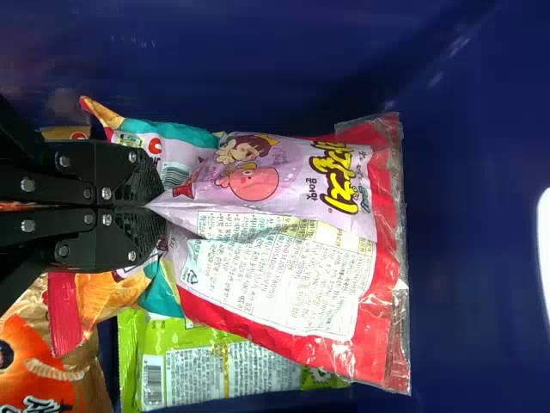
Query: Of point 533,360 and point 431,292, which has the smaller depth?
Result: That would be point 533,360.
Query: What distance separates point 431,292 from point 442,282 (mm)? A rough figure will do.
Result: ~14 mm
Query: Check if point 442,282 is closer to camera than point 490,73. Reply YES or NO.
Result: NO
Query: Depth reading at point 414,260 (mm)? A rough figure will do.
Result: Its depth is about 270 mm.
Query: From where this photo was taken, how far away is point 481,274 (mm)? A rough figure will do.
Result: 213 mm.
Query: Tell me the distance between point 490,73 and point 533,360. In mm, please. A rough figure will do.
Result: About 169 mm apart.
Query: Is point 480,242 in excess of 110 mm from the lens? Reply YES or NO.
Result: YES
